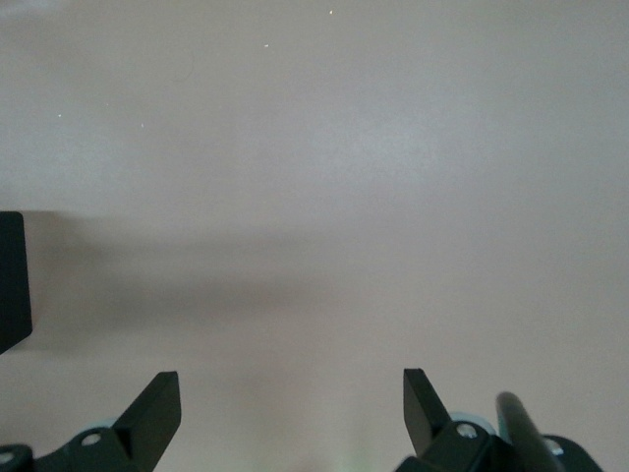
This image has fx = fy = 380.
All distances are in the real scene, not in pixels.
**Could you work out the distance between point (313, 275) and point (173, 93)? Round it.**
38 centimetres

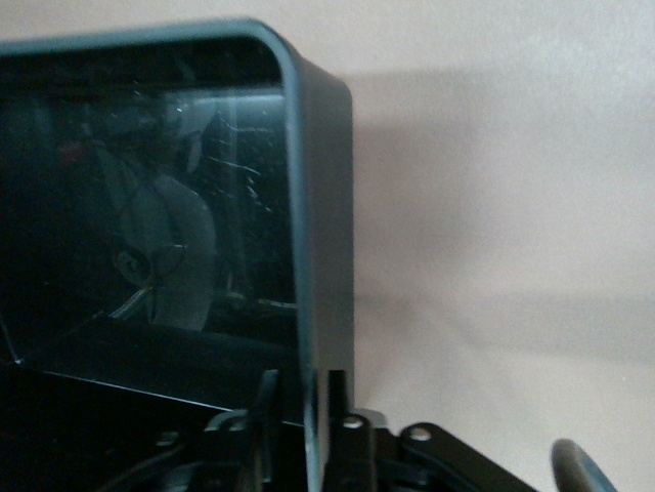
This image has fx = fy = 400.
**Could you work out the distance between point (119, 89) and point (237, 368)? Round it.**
18 centimetres

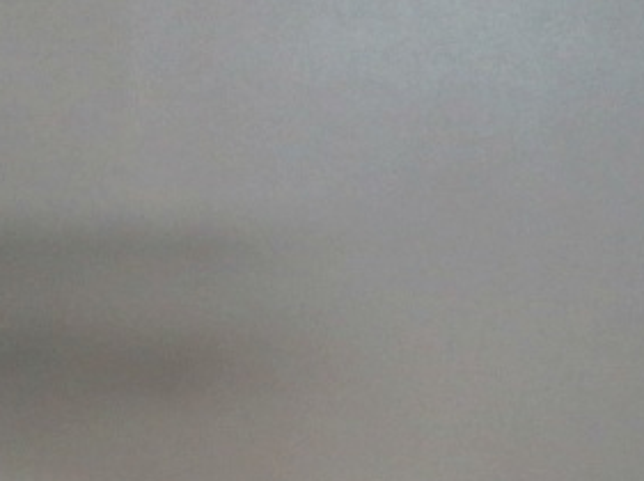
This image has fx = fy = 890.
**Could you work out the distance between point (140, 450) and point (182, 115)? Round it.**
26 centimetres

